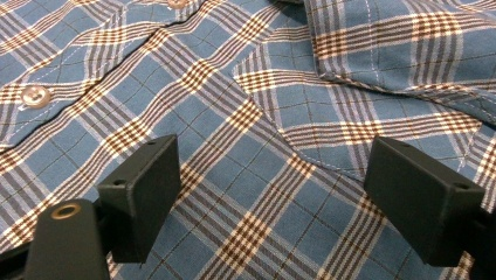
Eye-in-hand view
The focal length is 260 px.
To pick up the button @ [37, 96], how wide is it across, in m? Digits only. 0.013
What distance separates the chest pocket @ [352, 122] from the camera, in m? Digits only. 0.116
